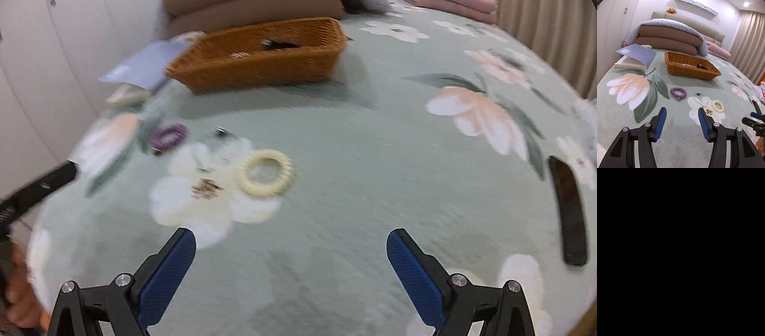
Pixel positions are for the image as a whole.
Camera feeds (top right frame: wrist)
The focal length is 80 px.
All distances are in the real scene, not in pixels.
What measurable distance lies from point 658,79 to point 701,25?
6.298 ft

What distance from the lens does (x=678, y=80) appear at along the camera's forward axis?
336 mm

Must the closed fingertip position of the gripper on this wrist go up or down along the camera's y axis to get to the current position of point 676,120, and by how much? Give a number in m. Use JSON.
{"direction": "down", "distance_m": 0.051}

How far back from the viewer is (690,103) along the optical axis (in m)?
0.249

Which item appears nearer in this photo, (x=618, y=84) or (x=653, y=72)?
(x=618, y=84)

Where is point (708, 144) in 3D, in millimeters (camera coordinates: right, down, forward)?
(69, 151, 148)

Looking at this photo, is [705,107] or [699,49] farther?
[699,49]

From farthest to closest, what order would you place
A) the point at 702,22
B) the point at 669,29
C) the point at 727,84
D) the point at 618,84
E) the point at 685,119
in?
1. the point at 702,22
2. the point at 669,29
3. the point at 727,84
4. the point at 618,84
5. the point at 685,119

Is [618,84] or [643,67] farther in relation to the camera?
[643,67]

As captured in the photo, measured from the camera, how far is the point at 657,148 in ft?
0.387

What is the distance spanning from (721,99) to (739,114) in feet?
0.383

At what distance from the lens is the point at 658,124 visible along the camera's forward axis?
7.5 centimetres

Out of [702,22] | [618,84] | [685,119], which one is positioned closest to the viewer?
[685,119]

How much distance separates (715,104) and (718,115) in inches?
2.02

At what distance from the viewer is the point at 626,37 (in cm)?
129.4

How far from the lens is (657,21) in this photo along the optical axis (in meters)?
0.516

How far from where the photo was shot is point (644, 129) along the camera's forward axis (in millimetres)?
64

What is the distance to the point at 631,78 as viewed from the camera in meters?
0.261

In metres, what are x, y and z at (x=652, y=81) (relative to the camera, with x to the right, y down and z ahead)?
(-0.105, -0.010, 0.282)

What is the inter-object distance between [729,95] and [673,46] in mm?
609

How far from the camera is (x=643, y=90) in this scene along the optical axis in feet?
0.771

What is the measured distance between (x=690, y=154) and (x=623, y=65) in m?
0.423

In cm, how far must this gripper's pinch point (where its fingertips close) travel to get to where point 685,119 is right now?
8.6

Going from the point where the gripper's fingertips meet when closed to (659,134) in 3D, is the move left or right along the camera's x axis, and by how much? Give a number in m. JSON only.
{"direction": "left", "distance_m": 0.027}

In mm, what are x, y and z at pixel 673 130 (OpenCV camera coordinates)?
(-19, 109, 163)

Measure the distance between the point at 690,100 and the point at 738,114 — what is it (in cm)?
22.8

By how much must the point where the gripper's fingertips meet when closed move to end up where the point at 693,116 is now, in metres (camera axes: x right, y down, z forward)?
(0.031, 0.050, 0.081)
